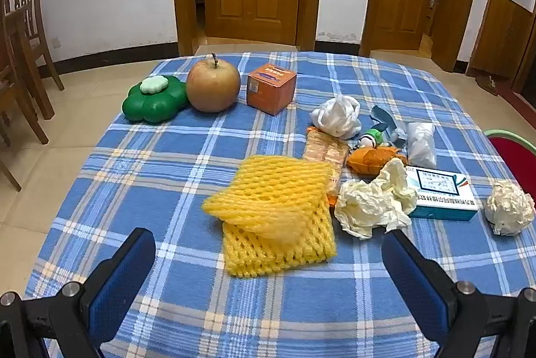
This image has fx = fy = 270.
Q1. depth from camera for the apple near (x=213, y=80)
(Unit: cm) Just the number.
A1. 29.7

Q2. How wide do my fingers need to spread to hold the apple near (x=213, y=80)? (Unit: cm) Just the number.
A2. 6.7

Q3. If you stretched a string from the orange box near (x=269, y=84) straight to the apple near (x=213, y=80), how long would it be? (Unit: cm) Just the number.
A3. 6.5

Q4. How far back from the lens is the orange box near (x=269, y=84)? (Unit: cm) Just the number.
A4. 30.7

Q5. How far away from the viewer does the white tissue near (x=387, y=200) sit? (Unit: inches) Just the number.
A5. 7.4

